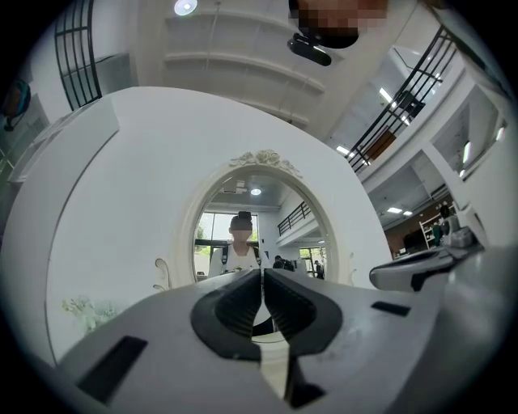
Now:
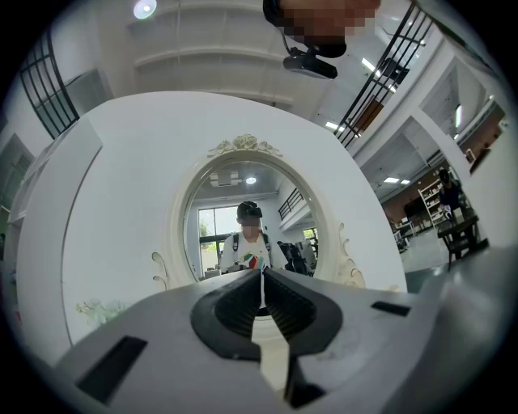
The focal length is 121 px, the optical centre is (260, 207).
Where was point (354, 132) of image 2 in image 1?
[365, 159]
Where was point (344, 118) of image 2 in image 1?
[356, 145]
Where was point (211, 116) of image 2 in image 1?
[234, 124]
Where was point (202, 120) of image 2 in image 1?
[226, 127]
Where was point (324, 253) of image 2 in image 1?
[332, 281]
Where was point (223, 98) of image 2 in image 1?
[247, 109]
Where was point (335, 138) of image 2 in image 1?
[347, 163]
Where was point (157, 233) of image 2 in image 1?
[164, 237]
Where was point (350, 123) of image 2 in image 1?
[361, 150]
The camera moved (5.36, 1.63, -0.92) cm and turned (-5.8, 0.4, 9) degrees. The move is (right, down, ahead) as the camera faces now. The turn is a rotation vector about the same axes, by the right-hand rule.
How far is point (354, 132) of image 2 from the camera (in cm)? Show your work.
In image 1: (365, 159)
Lens distortion: too large to triangulate
Depth ≈ 225.6 cm
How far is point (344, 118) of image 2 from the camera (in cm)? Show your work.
In image 1: (356, 145)
Lens distortion: too large to triangulate
Depth ≈ 229.5 cm
